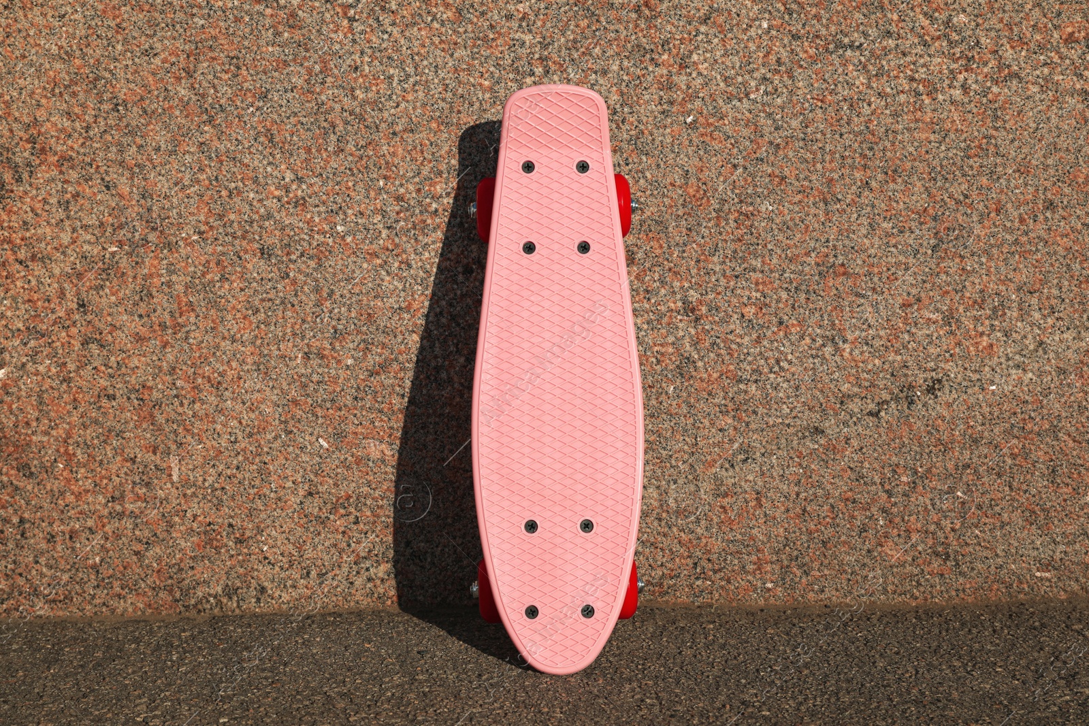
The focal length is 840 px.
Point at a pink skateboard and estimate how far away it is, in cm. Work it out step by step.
Position in the image: (555, 386)
Endpoints: (555, 85), (560, 673)
Apparent size = √((560 − 555)² + (673 − 85)²) = 588 px
Real size ≈ 55.0 cm
Depth = focal length × real size ÷ apparent size = 840 × 55.0 ÷ 588 = 78.6 cm
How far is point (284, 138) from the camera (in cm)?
84.0
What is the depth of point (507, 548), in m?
0.776
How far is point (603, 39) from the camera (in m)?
0.844
